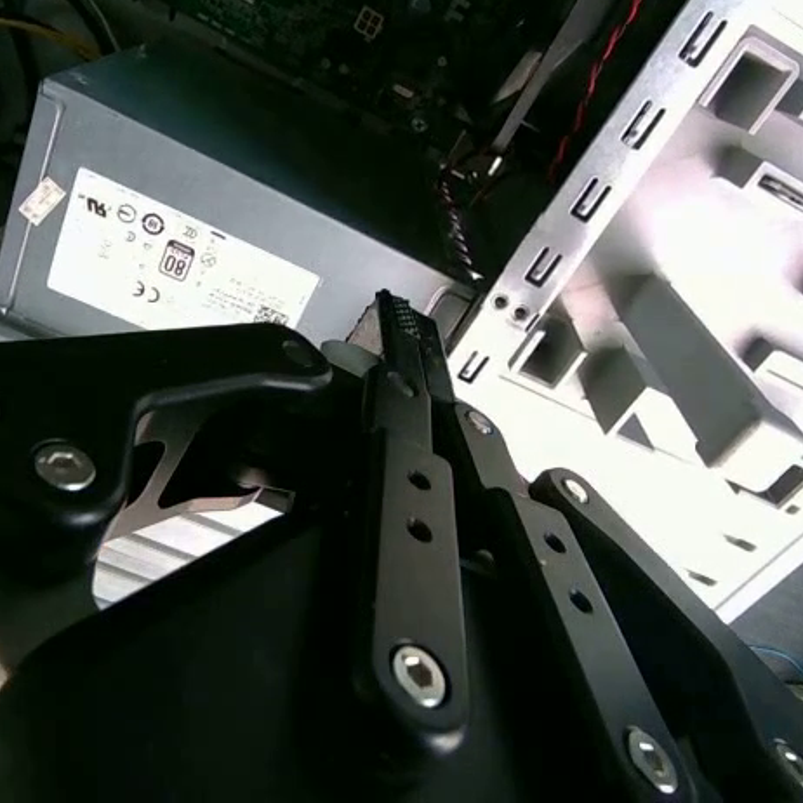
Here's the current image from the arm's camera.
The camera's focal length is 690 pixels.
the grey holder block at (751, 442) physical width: 3.0 cm.
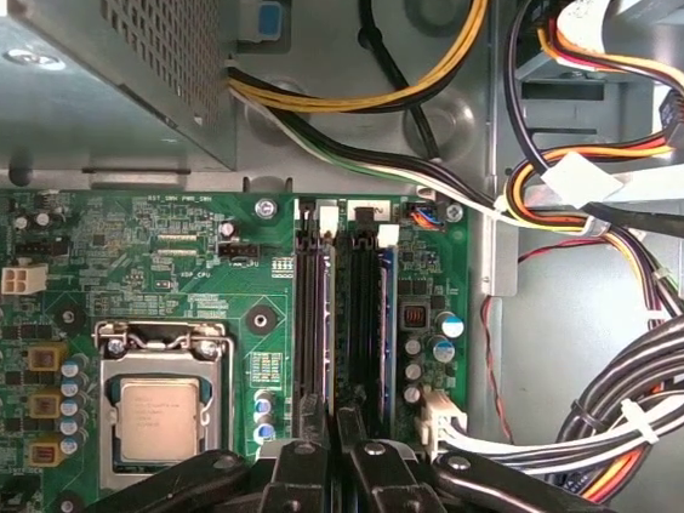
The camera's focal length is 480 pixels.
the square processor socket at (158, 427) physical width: 3.1 cm.
